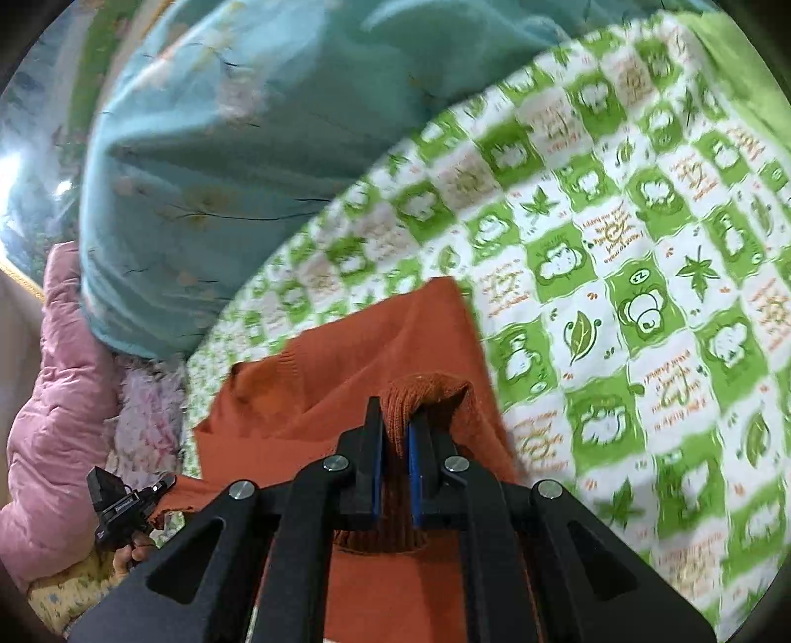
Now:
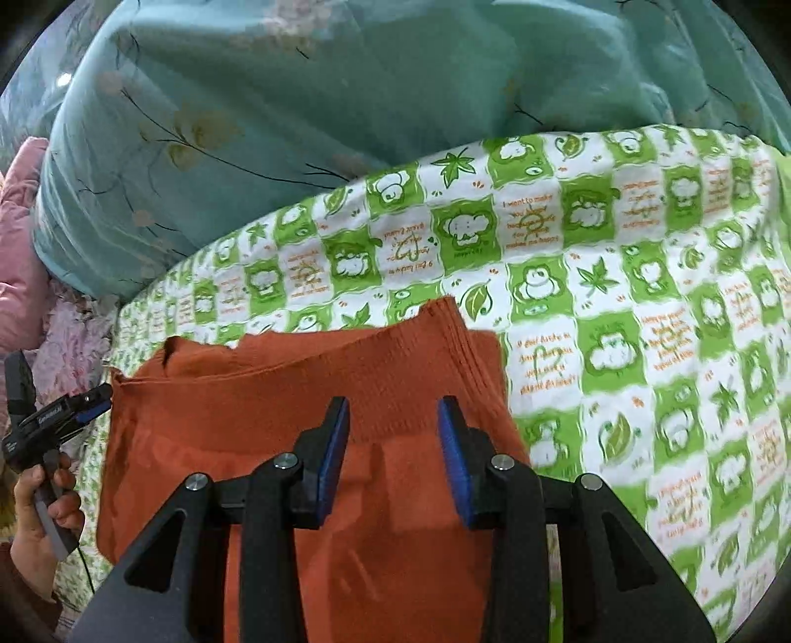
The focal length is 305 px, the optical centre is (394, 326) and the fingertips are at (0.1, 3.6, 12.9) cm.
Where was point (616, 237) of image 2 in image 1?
[546, 164]
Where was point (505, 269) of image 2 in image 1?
[463, 227]
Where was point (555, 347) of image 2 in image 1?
[508, 273]
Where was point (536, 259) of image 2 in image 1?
[484, 210]
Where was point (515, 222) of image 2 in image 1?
[453, 187]
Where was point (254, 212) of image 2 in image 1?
[270, 248]
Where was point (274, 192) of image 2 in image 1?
[279, 228]
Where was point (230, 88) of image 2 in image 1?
[219, 164]
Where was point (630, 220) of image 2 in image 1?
[551, 145]
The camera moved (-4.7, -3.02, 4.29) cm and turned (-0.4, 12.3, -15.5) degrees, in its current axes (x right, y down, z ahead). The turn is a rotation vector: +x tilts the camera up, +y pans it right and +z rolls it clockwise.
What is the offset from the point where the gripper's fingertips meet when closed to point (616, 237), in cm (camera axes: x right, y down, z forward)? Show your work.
Same point in image 1: (546, 164)
Lens distortion: too large to triangulate
Depth: about 14.8 cm
Right of the camera: about 13.9 cm
Down from the camera: about -5.6 cm
From the fingertips = (right, down, depth) - fingertips = (13.9, -5.6, 14.8) - (0.1, 3.6, 12.9) = (13.8, -9.2, 1.9) cm
Would the fingertips close on that exact spot? no
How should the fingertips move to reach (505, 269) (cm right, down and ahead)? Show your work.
Same point in image 1: (463, 227)
Lens distortion: small
Corrected for the turn = (463, 227) rotated by (0.4, -12.3, 15.5) degrees = (421, 241)
Disparity in x = 421 - 505 = -84 px
Pixels from centre = 421 - 394 = 27 px
Depth = (focal length * move right - pixels from centre * move ahead) / disparity = (305 * (-4.7) - 27 * 4.29) / (-84) = (-1433.5 - 115.83) / (-84) = -1549.33 / (-84) = 18.4 cm
Right of the camera: about 7.1 cm
Down from the camera: about -3.6 cm
From the fingertips = (right, down, depth) - fingertips = (7.1, -3.6, 18.4) - (0.1, 3.6, 12.9) = (7.0, -7.2, 5.5) cm
Would the fingertips close on that exact spot? no
